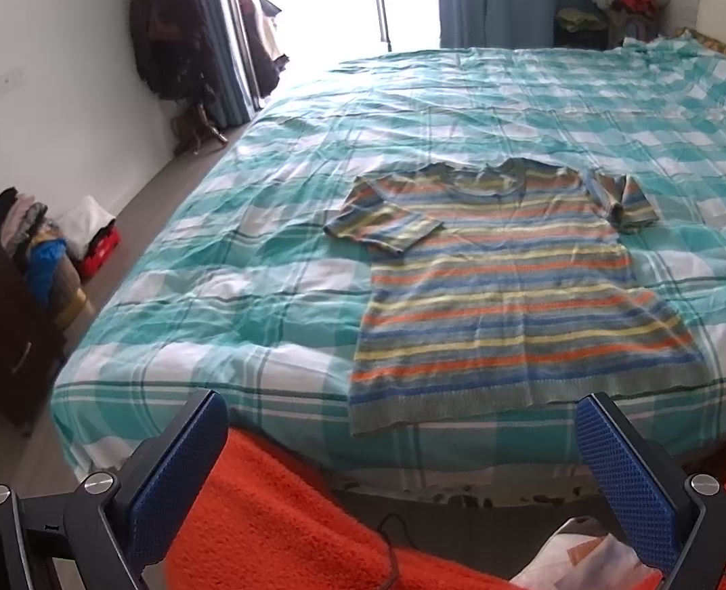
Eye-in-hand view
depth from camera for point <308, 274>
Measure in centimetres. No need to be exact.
Around 60 centimetres.

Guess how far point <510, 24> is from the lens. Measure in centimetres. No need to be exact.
Around 202 centimetres.

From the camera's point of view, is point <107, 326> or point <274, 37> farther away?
Point <274, 37>.

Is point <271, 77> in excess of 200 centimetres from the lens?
Yes.

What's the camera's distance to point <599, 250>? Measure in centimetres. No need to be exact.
Around 52 centimetres.

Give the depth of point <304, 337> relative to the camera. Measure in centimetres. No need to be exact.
Around 50 centimetres.

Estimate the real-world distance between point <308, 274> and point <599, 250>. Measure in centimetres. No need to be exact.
Around 42 centimetres.

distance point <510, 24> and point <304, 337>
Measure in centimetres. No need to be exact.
Around 244 centimetres.

